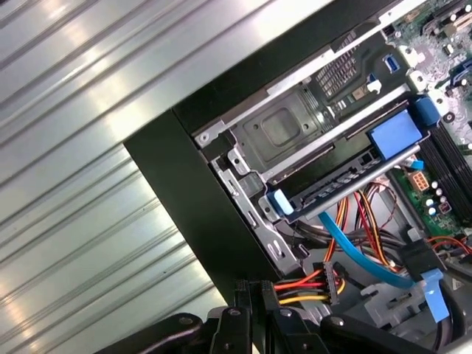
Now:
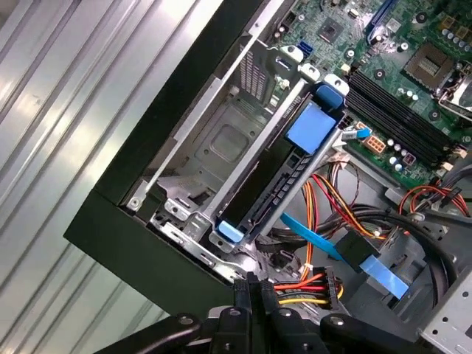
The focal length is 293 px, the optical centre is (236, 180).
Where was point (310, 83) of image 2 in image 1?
[412, 92]
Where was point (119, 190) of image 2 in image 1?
[194, 120]
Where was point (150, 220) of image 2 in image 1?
[212, 161]
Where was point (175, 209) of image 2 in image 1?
[237, 160]
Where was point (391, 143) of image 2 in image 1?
[434, 186]
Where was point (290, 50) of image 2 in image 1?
[407, 52]
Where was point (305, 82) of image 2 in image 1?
[407, 89]
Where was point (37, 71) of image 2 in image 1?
out of view
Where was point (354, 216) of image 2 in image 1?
[379, 240]
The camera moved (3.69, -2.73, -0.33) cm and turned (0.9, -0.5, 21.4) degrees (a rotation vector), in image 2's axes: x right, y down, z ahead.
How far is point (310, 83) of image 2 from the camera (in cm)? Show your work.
In image 1: (412, 92)
Lens distortion: small
Corrected for the turn = (412, 92) rotated by (-0.9, 0.5, -21.4) degrees = (371, 38)
Parallax in x = 371 − 310 = 61 px
Pixels from centre = 371 − 236 = 135 px
Depth = (focal length × move right − pixels from centre × move ahead) / parallax = (293 × 3.69 − 135 × (-0.33)) / 61 = (1081.17 − (-44.55)) / 61 = 1125.72 / 61 = 18.5 cm
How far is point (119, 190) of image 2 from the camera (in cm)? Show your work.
In image 1: (194, 120)
Lens distortion: small
Corrected for the turn = (194, 120) rotated by (-0.9, 0.5, -21.4) degrees = (179, 144)
Parallax in x = 179 − 119 = 60 px
Pixels from centre = 179 − 236 = -57 px
Depth = (focal length × move right − pixels from centre × move ahead) / parallax = (293 × 3.69 − (-57) × (-0.33)) / 60 = (1081.17 − 18.81) / 60 = 1062.36 / 60 = 17.7 cm
